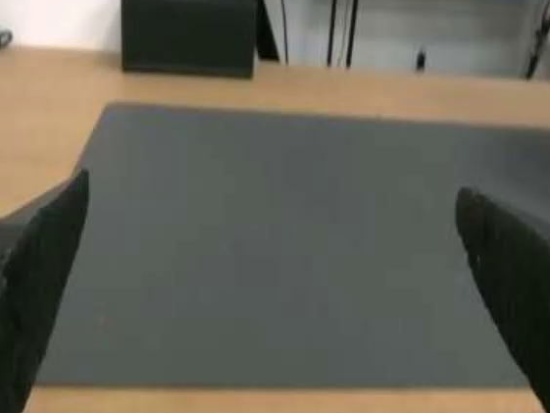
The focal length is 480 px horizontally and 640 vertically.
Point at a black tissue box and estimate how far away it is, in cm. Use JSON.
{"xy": [186, 31], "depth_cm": 71.9}
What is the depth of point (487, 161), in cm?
54.6
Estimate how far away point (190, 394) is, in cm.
26.5
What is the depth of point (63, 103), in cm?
60.0
